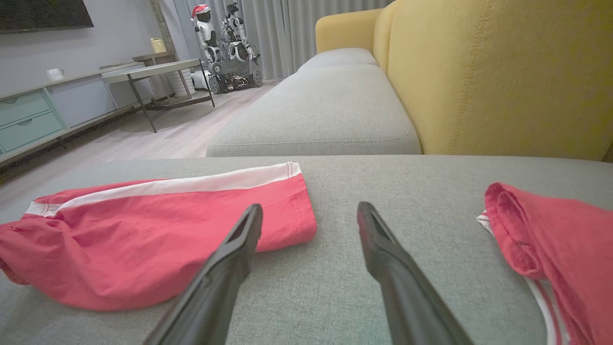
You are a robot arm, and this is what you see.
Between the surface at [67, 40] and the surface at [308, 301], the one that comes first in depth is the surface at [308, 301].
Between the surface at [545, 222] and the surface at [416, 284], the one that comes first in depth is the surface at [416, 284].
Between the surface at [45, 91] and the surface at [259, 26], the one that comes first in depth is the surface at [45, 91].
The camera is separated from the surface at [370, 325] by 0.16 metres.
